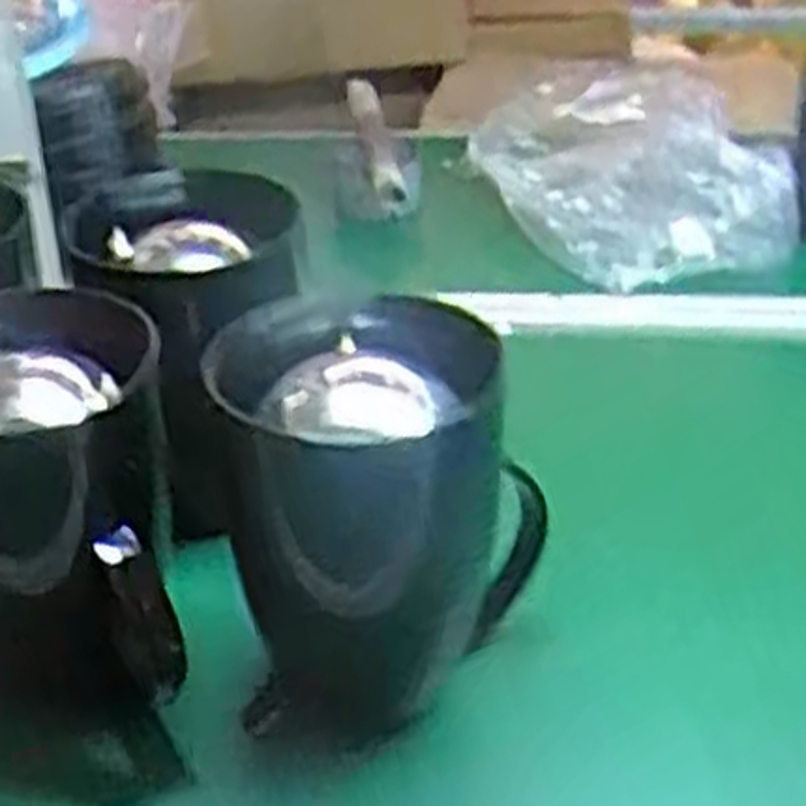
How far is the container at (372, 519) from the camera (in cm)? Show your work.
Endpoints: (372, 294), (372, 738)
Physical size ≈ 21.3 cm
Apparent size = 738 − 294 = 444 px
Focal length ≈ 1420 px
Depth = focal length × physical size ÷ apparent size = 1420 × 21.3 ÷ 444 = 68.1 cm
